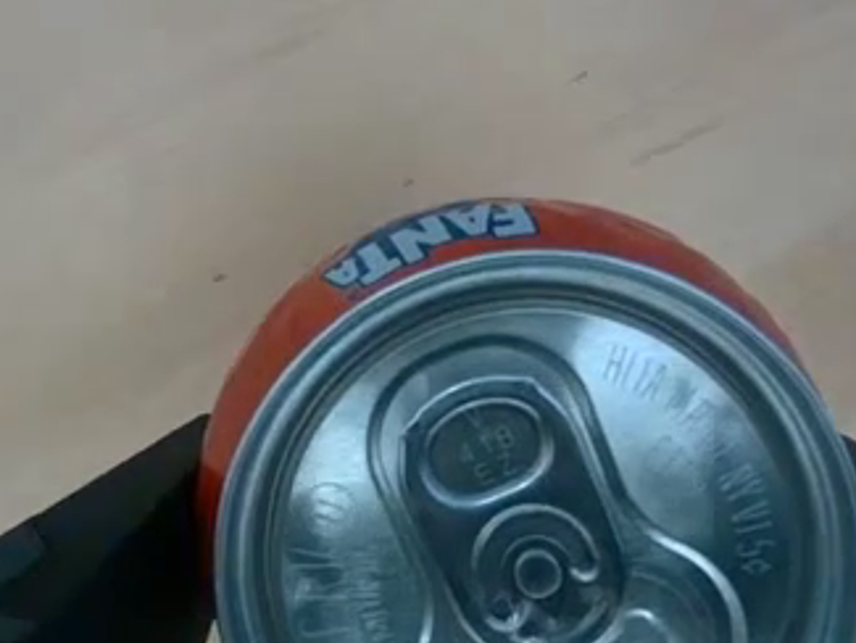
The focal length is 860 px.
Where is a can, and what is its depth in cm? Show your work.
Pixel: (530, 499)
Endpoints: (201, 480), (854, 480)
Apparent span = 854 - 201 = 653 px
Actual span ≈ 5.8 cm
Depth = focal length · actual span / apparent span = 860 · 5.8 / 653 = 7.6 cm
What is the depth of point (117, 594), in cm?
7.3
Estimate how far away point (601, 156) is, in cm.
18.4
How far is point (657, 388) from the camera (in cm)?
7.3
